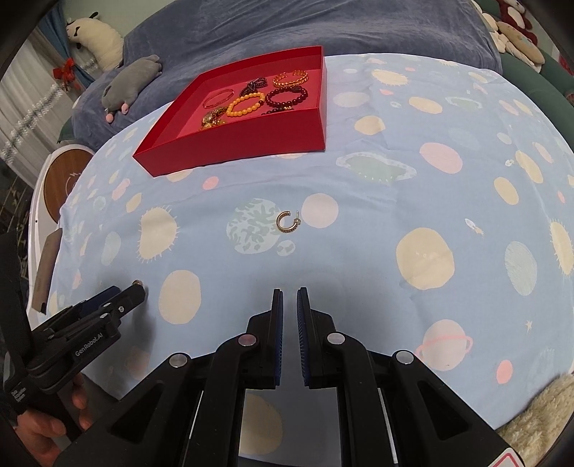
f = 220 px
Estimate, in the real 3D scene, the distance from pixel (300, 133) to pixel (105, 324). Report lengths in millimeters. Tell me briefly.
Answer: That's roughly 226 millimeters.
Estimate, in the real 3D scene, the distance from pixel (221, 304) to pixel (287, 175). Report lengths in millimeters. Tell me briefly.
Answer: That's roughly 125 millimeters.
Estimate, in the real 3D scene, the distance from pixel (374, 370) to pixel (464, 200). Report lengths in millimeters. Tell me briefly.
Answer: That's roughly 167 millimeters.
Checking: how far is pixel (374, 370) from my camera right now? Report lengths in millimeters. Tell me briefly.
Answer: Estimated at 66 millimeters.
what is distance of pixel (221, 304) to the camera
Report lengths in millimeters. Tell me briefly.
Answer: It's about 161 millimeters away.
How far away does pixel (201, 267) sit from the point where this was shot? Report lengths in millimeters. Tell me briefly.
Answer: Approximately 181 millimeters.
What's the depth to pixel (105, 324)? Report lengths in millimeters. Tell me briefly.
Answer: It's about 110 millimeters away.
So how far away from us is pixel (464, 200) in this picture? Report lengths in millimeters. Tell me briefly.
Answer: I'd estimate 146 millimeters.
